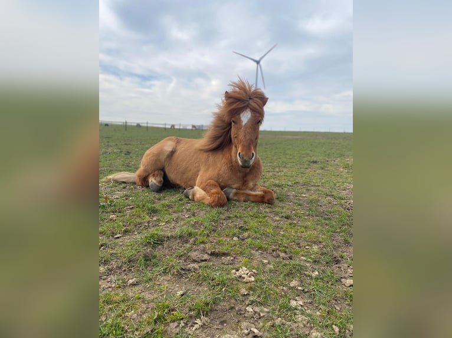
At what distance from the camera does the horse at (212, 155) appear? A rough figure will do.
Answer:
About 252 centimeters
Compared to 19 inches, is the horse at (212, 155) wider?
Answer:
Yes
